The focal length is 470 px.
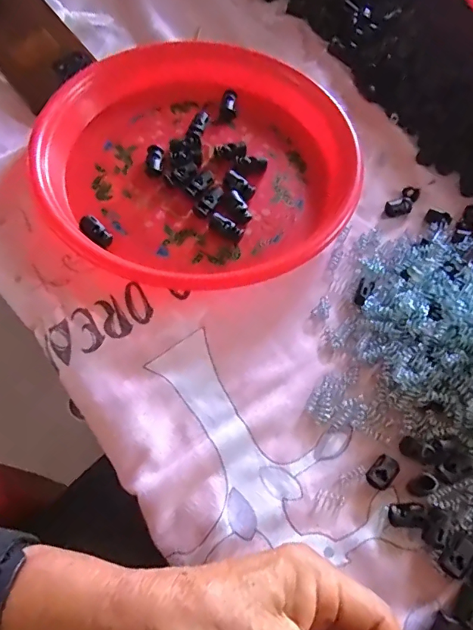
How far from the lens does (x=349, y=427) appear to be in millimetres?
296

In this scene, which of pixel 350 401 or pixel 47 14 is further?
pixel 47 14

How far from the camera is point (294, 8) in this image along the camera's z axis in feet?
1.64

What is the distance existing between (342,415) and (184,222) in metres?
0.18

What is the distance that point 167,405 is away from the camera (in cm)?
29.2

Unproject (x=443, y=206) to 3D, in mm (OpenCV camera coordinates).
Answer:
(171, -90, 385)

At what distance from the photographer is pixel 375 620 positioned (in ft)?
0.66

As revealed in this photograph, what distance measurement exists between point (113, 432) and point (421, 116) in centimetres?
37.3

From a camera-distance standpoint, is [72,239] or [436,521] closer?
[436,521]

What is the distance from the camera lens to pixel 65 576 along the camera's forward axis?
0.19m

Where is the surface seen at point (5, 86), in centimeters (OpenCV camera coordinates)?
(-20.2, -20.0, 40.7)

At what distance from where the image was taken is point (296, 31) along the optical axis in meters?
0.48

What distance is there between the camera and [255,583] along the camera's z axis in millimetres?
191

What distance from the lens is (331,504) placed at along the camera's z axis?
27.6 cm

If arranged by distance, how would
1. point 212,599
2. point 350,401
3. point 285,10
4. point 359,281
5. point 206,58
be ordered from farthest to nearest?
point 285,10 → point 206,58 → point 359,281 → point 350,401 → point 212,599

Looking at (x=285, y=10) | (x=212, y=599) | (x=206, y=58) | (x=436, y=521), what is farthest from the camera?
(x=285, y=10)

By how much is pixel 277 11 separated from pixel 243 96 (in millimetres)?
160

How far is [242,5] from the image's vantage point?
49.8 centimetres

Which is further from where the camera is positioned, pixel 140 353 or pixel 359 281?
pixel 359 281

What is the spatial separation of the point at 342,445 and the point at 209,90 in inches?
12.59

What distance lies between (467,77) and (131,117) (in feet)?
0.96

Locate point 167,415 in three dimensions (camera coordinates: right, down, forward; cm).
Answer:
(-4.3, 6.3, 29.0)

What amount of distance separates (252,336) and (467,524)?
169 millimetres
